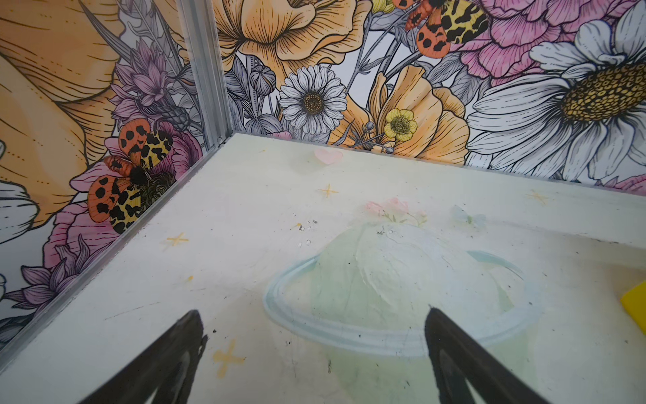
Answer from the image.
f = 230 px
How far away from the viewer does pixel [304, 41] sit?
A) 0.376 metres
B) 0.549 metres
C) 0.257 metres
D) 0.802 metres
A)
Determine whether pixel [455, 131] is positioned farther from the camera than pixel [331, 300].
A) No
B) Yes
B)
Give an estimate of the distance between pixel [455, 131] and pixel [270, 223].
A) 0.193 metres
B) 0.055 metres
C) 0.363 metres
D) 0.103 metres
C)
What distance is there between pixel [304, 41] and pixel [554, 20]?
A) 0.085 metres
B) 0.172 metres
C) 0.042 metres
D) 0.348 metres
D)
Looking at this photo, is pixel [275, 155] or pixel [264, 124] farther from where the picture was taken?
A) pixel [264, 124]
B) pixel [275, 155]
A)
